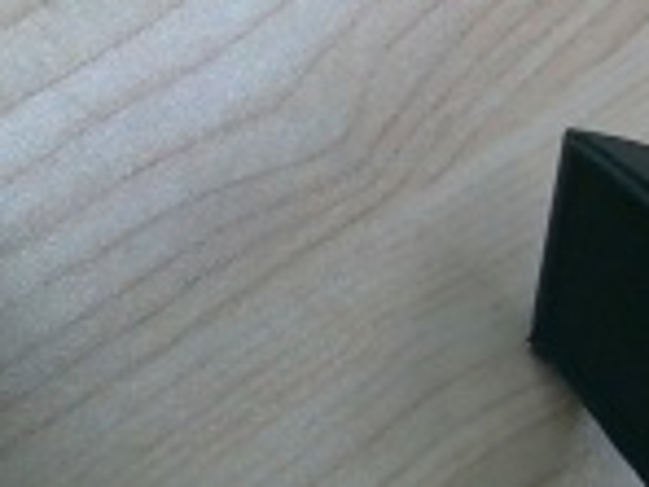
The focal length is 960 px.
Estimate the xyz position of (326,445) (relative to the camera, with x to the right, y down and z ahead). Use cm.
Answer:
(0.0, 2.2, 10.7)

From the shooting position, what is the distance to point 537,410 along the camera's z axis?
0.372ft

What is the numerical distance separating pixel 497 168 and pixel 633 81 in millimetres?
24

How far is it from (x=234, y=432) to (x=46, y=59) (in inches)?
2.09

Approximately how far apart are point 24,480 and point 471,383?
51 mm

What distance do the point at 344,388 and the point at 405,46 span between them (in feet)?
0.15

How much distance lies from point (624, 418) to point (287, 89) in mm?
57

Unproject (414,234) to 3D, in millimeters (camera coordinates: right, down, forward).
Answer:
(10, -1, 119)

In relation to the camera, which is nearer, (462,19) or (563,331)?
(563,331)

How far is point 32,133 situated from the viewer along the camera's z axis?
114mm

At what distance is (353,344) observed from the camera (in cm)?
11.2

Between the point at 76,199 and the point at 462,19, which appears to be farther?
the point at 462,19

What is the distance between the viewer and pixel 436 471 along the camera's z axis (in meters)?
0.11

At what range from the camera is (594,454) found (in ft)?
0.37

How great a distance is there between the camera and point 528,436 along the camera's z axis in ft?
0.37

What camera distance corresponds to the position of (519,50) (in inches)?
5.20

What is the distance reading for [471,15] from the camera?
0.437ft

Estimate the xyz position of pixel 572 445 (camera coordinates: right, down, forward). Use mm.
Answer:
(26, 22, 113)

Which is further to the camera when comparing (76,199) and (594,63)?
(594,63)

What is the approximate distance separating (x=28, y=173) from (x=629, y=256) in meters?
0.07

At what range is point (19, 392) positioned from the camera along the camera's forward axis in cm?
10.2
